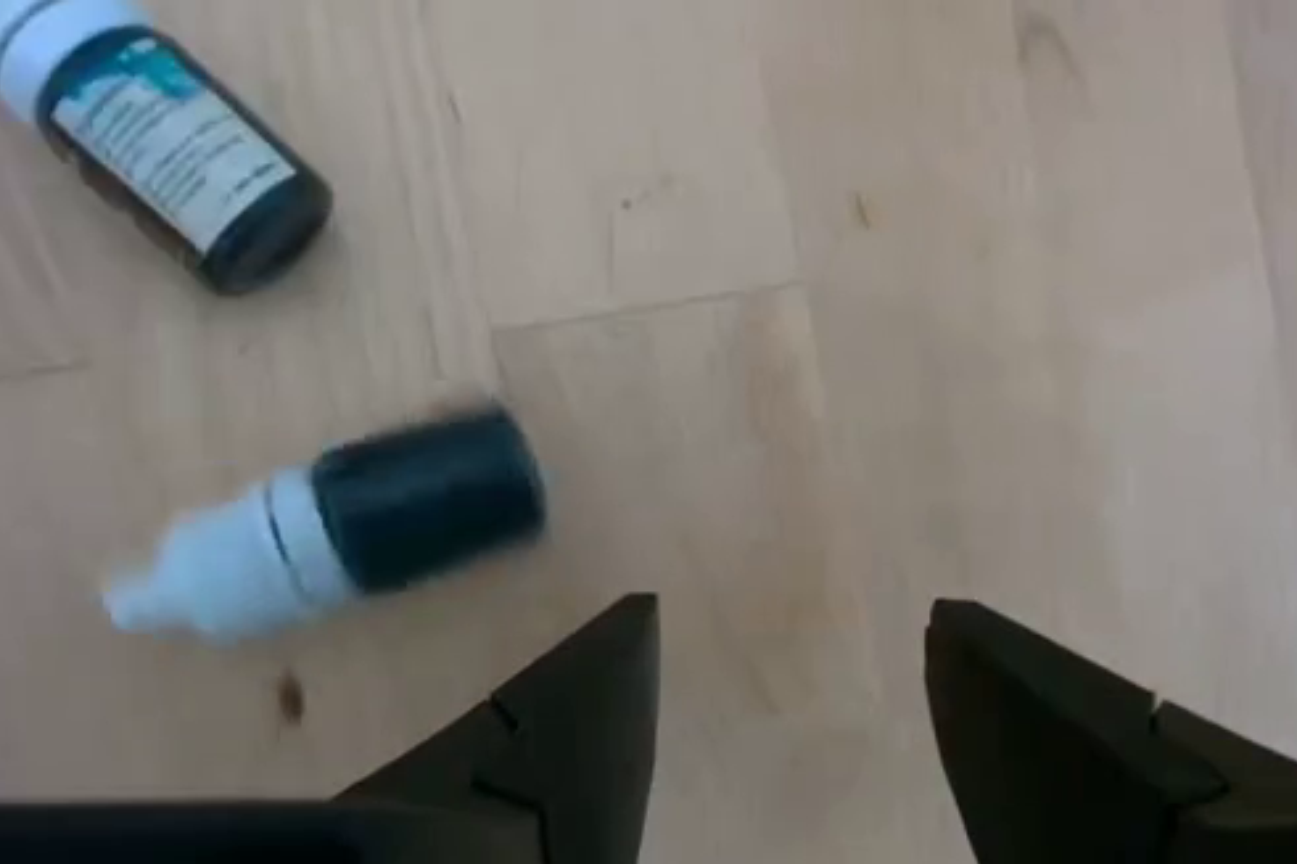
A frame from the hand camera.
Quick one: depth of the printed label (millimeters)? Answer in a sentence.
I'd say 88 millimeters.

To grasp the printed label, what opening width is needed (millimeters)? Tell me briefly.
Probably around 13 millimeters.

